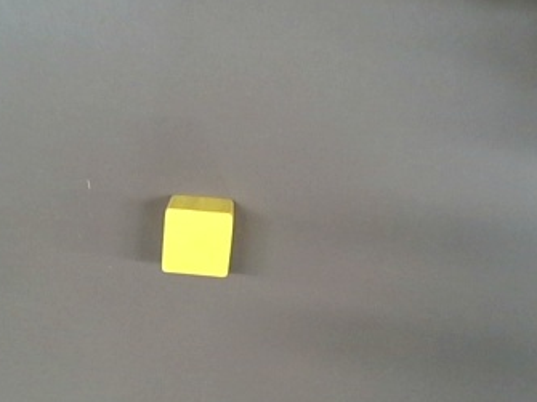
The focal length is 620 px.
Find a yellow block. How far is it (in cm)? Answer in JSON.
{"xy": [197, 223], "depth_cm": 44.8}
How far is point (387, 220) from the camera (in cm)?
49.6
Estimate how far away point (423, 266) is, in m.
0.506
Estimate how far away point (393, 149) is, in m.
0.480
